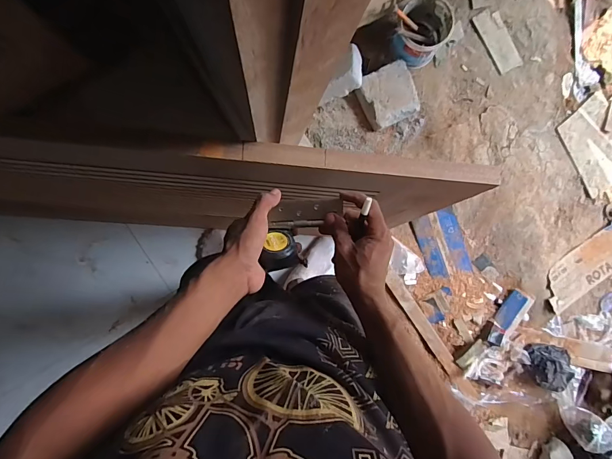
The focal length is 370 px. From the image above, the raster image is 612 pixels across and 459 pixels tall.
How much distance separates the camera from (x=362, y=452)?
0.258 metres

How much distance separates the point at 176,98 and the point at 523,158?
54.07 inches

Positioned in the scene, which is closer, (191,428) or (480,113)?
(191,428)

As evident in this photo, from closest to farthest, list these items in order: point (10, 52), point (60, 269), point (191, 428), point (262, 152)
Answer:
point (191, 428), point (262, 152), point (10, 52), point (60, 269)

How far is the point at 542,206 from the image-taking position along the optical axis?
1443 millimetres

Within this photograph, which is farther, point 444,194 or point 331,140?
point 331,140

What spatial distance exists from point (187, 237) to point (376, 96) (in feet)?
2.724

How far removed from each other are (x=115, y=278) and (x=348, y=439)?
122.4cm

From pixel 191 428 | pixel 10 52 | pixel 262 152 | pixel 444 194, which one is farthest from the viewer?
pixel 10 52

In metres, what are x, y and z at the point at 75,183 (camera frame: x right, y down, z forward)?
(-0.719, -0.142, 1.175)

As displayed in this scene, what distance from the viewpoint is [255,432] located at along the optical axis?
269 mm

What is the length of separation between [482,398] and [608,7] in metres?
1.652

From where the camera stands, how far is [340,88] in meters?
1.254

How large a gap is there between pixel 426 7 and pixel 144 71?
1011 millimetres

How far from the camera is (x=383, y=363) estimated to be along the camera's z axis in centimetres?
43.3

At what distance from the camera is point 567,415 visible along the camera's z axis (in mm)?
1455

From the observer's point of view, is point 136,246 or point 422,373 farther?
point 136,246

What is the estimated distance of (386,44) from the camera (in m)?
1.309

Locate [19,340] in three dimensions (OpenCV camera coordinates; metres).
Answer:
(-0.927, 0.359, 1.224)

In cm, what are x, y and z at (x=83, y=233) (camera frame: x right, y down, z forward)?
(-73.7, 1.3, 124.6)

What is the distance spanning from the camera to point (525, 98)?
1.432m

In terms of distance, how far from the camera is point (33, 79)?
3.818 ft

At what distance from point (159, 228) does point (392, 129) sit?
910mm
